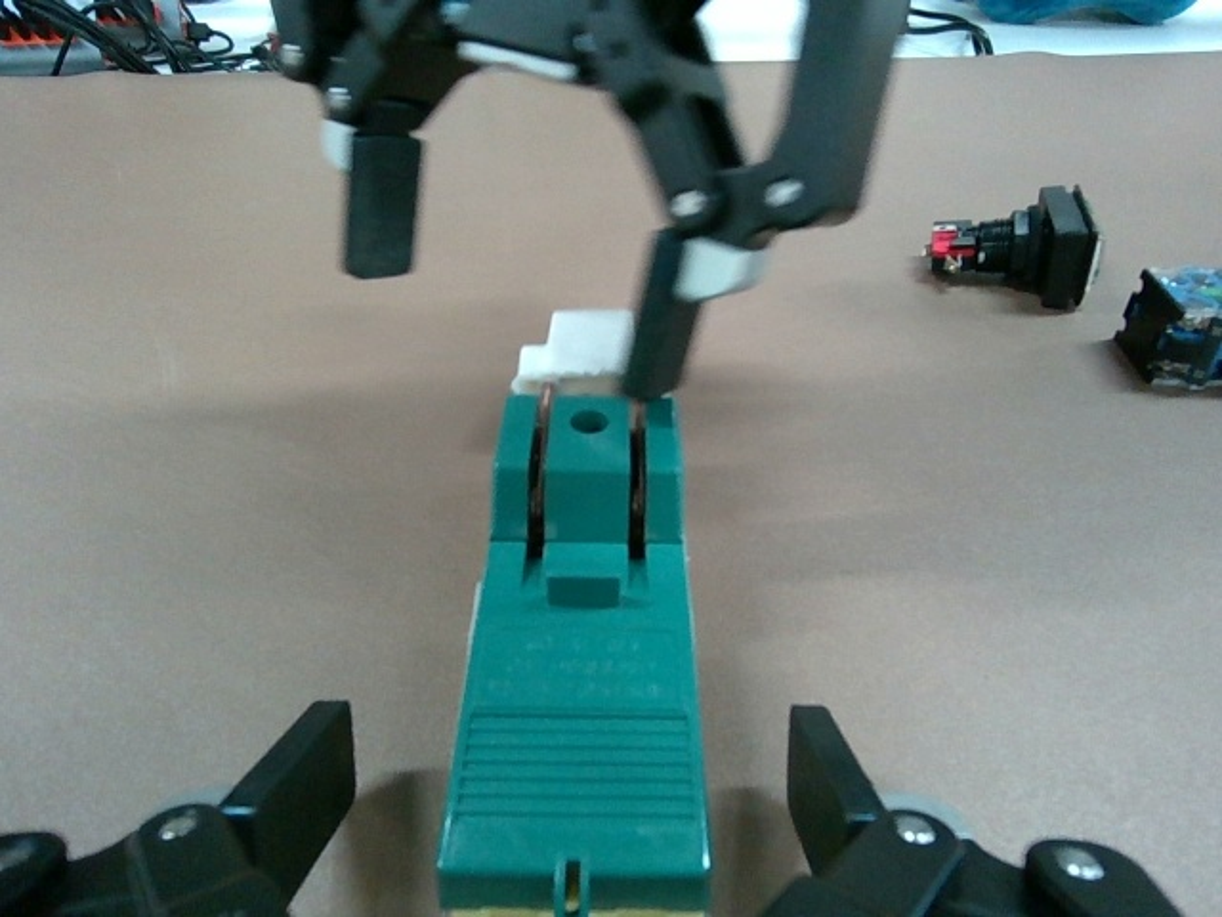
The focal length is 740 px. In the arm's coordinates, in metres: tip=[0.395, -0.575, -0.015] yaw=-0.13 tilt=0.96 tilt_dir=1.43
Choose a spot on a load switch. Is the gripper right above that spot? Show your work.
Load switch: at (583, 669)
Going straight down, the gripper lands at: (570, 746)
Error right in the image: about 0.004 m
Error up in the image: about -0.003 m
Image right, in the arm's axes = (cos(yaw), sin(yaw)) = (cos(-0.13), sin(-0.13)) = (0.992, -0.130)
Image up, in the arm's axes = (-sin(yaw), cos(yaw)) = (0.130, 0.992)
Move = error right * image right + error up * image up = 0.004 * (0.992, -0.130) + (-0.003) * (0.130, 0.992) = (0.004, -0.003) m
Goal = tip + move = (0.395, -0.575) + (0.004, -0.003) = (0.399, -0.578) m
Length of the move = sqrt(0.004^2 + (-0.003)^2) = 0.005 m
Lined up (within 0.02 m)? 0.005 < 0.02, so yes
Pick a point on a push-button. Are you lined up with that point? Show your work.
Push-button: at (1022, 245)
Going straight down, the gripper lands at: (570, 746)
Error right in the image: about 0.183 m
Error up in the image: about 0.207 m
Image right, in the arm's axes = (cos(yaw), sin(yaw)) = (cos(-0.13), sin(-0.13)) = (0.992, -0.130)
Image up, in the arm's axes = (-sin(yaw), cos(yaw)) = (0.130, 0.992)
Move = error right * image right + error up * image up = 0.183 * (0.992, -0.130) + 0.207 * (0.130, 0.992) = (0.208, 0.182) m
Goal = tip + move = (0.395, -0.575) + (0.208, 0.182) = (0.603, -0.393) m
Length of the move = sqrt(0.208^2 + 0.182^2) = 0.276 m
Lined up (within 0.02 m)? 0.276 >= 0.02, so no
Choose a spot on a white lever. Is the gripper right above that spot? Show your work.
White lever: at (577, 346)
Going straight down, the gripper lands at: (570, 746)
Error right in the image: about 0.001 m
Error up in the image: about 0.084 m
Image right, in the arm's axes = (cos(yaw), sin(yaw)) = (cos(-0.13), sin(-0.13)) = (0.992, -0.130)
Image up, in the arm's axes = (-sin(yaw), cos(yaw)) = (0.130, 0.992)
Move = error right * image right + error up * image up = 0.001 * (0.992, -0.130) + 0.084 * (0.130, 0.992) = (0.012, 0.083) m
Goal = tip + move = (0.395, -0.575) + (0.012, 0.083) = (0.407, -0.492) m
Length of the move = sqrt(0.012^2 + 0.083^2) = 0.084 m
Lined up (within 0.02 m)? 0.084 >= 0.02, so no
